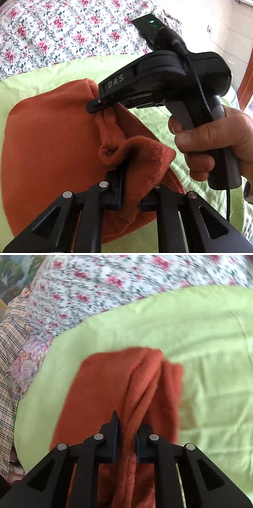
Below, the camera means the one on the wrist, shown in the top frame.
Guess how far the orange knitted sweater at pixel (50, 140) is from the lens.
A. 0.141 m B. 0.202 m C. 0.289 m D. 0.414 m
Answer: A.
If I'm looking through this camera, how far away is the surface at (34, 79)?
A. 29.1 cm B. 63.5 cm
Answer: A.
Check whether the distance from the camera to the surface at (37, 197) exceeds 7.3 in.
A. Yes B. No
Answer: B.
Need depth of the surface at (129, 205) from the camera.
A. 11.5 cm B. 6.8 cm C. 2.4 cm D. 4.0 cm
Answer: B.
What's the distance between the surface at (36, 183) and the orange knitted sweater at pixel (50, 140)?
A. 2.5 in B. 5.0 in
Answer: A.
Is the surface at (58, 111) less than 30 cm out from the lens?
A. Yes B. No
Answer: A.
